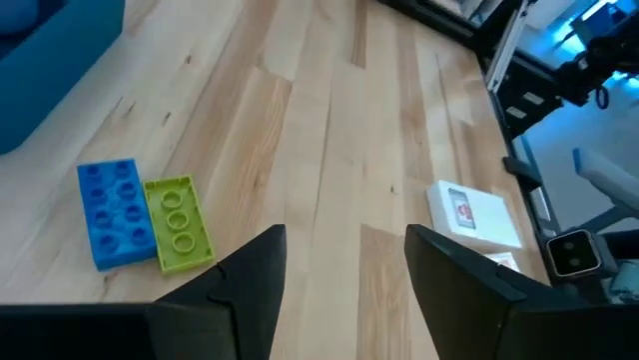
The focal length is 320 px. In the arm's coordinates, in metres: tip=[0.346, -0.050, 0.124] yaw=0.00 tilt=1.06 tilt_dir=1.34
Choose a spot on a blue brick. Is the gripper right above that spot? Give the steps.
Blue brick: at (111, 212)
Going straight down, the gripper lands at: (259, 332)
Offset right in the image: about -0.101 m
Offset up in the image: about 0.050 m
Image right, in the arm's axes = (cos(yaw), sin(yaw)) = (cos(0.00), sin(0.00)) = (1.000, 0.000)
Image up, in the arm's axes = (-sin(yaw), cos(yaw)) = (0.000, 1.000)
Move = offset right * image right + offset up * image up = -0.101 * (1.000, 0.000) + 0.050 * (0.000, 1.000) = (-0.101, 0.050) m
New position = tip + move = (0.346, -0.050) + (-0.101, 0.050) = (0.245, 0.000) m
Length of the move = sqrt((-0.101)^2 + 0.050^2) = 0.113 m
Lined up (within 0.02 m)? 0.113 >= 0.02, so no
